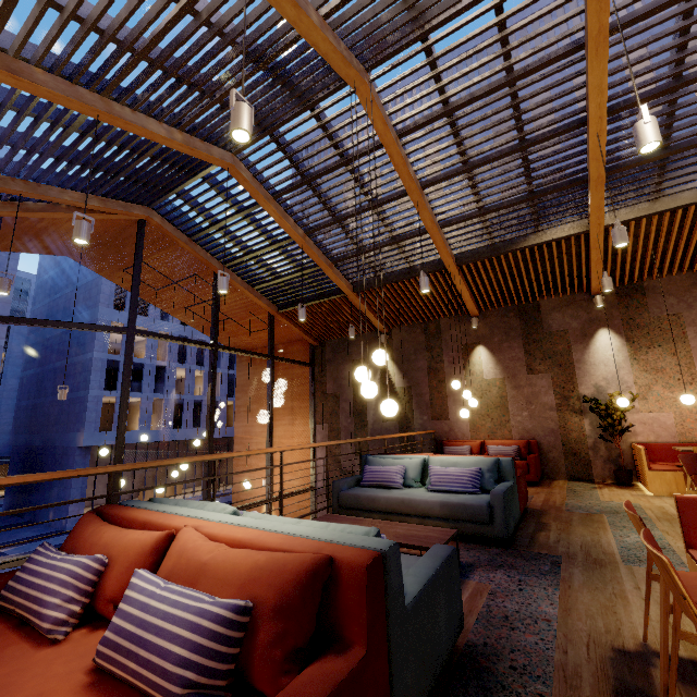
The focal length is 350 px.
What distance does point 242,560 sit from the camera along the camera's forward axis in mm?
1498

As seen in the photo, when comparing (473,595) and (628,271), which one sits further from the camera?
(628,271)

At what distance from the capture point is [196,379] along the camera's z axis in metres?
39.5

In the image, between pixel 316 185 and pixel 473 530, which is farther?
pixel 316 185

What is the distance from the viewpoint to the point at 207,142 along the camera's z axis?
18.8ft

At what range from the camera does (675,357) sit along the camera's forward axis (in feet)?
23.3

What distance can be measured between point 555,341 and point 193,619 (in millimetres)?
8998

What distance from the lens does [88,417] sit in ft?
87.6

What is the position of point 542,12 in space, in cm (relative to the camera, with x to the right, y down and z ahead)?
(226, -391, 405)

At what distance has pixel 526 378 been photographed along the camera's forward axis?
8500mm

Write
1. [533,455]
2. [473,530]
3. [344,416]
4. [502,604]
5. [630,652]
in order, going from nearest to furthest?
[630,652]
[502,604]
[473,530]
[533,455]
[344,416]

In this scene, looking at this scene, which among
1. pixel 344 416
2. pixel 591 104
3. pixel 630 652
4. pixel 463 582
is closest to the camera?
pixel 630 652

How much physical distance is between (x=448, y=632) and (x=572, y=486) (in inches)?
259

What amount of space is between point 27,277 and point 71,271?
68.3 feet

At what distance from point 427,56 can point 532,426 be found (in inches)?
298

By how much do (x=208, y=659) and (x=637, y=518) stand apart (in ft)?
7.32

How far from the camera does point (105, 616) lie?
5.80ft

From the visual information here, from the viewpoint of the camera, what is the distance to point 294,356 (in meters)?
12.6

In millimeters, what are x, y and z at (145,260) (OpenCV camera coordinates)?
(-5514, -2380, 9461)

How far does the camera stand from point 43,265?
37438 millimetres

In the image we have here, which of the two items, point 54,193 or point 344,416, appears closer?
point 54,193

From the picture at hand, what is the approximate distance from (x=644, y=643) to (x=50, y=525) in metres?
36.9

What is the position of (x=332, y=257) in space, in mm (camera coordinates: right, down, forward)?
(-390, -2249, 8617)
